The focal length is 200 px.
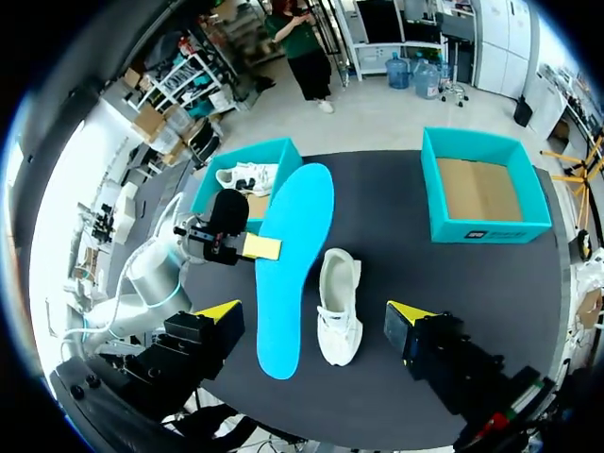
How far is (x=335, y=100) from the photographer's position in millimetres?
2001

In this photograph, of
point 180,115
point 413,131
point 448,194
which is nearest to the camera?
point 448,194

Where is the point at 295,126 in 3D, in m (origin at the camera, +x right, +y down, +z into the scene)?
(-0.220, -1.195, 2.016)

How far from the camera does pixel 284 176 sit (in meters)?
0.569

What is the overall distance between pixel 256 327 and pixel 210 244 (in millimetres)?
412

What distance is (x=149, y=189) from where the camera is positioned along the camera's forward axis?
1277 mm

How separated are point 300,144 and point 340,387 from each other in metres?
1.973

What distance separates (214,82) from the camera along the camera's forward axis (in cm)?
214.1

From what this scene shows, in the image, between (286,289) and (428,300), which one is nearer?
(286,289)

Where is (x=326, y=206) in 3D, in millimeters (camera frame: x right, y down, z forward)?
(11, -27, 202)

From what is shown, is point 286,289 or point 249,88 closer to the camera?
point 286,289

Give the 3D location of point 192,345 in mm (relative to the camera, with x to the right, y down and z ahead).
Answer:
(-47, 43, 56)

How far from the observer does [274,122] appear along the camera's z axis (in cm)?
219.8

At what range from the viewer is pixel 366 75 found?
202.4 centimetres

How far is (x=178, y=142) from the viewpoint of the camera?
200.0 centimetres

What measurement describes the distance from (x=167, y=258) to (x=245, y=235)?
220 millimetres

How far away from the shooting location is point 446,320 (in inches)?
2.76

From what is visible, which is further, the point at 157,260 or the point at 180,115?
the point at 180,115

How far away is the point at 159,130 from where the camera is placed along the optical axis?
1648 mm

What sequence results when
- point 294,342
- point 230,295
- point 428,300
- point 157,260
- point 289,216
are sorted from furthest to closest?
point 230,295 > point 428,300 > point 157,260 > point 289,216 > point 294,342

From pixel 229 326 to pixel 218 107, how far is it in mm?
3717

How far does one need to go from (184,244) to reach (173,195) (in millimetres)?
1055

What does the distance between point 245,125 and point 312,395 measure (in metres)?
2.962
